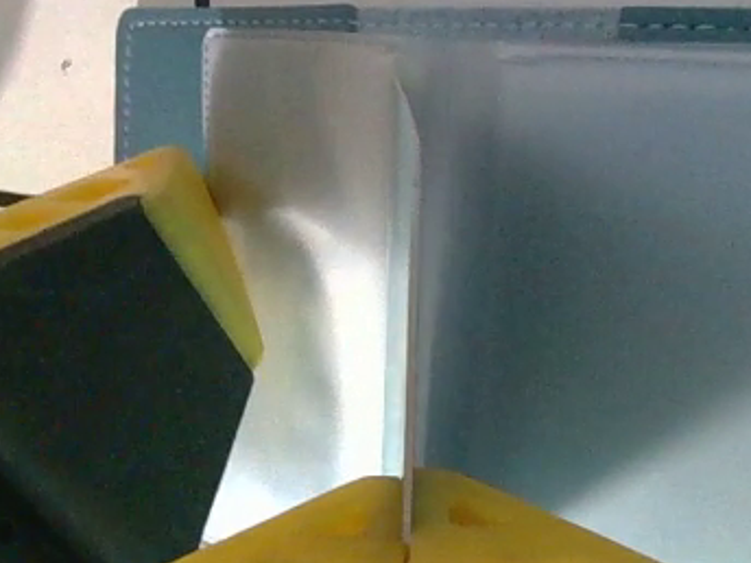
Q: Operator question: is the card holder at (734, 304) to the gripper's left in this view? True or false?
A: false
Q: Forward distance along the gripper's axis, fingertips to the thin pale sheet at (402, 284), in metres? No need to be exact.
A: 0.05
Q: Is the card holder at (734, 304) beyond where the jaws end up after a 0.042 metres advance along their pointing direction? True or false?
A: false
